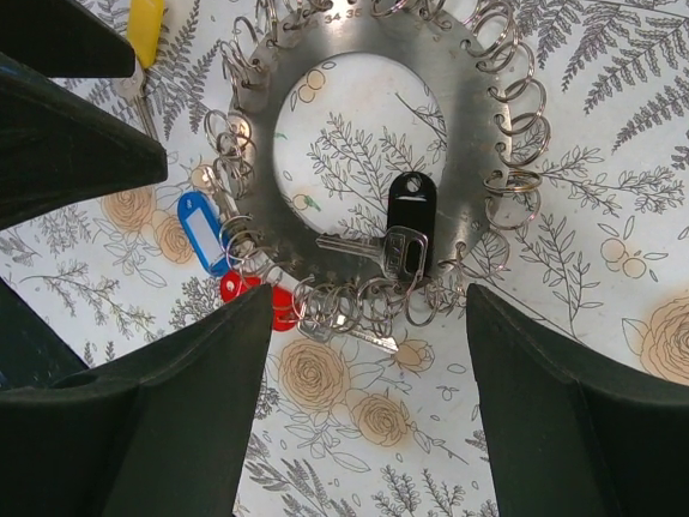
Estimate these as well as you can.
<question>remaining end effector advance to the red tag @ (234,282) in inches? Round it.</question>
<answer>2</answer>
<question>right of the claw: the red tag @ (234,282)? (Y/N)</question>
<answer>N</answer>
